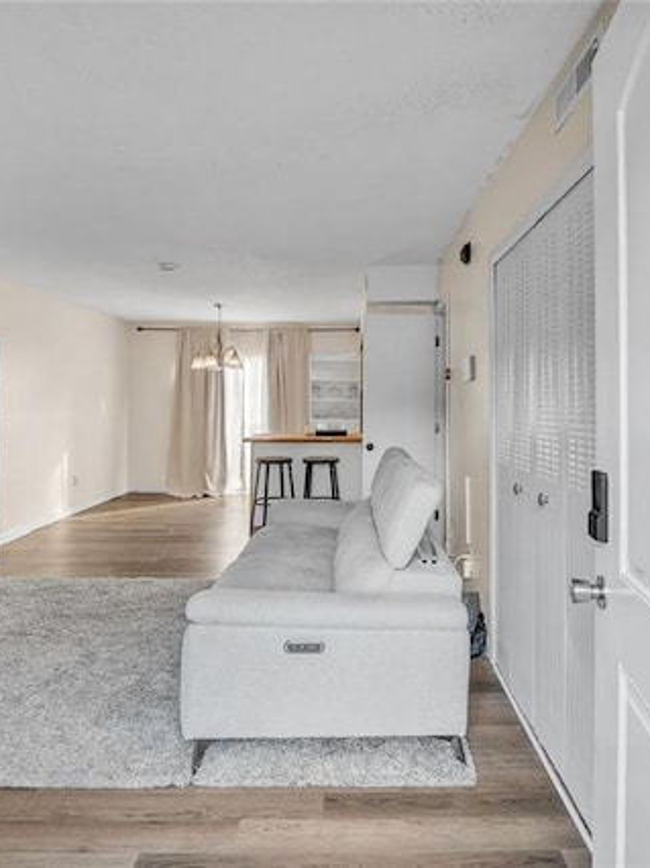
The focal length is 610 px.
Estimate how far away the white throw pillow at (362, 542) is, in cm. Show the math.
Opposite edges: (366, 500), (366, 595)
True size: about 34.2 cm
Apparent size = 595 - 500 = 95 px
Depth = focal length * true size / apparent size = 610 * 34.2 / 95 = 219.6 cm
